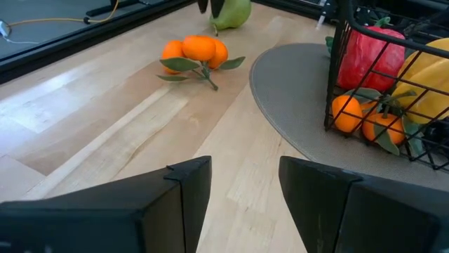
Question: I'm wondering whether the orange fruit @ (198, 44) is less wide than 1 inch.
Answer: No

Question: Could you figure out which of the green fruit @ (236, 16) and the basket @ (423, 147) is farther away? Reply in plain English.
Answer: For the green fruit @ (236, 16) versus the basket @ (423, 147), the deeper object is the green fruit.

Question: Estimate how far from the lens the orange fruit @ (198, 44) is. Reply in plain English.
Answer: Relative to the camera, the orange fruit @ (198, 44) sits at a depth of 11.4 inches.

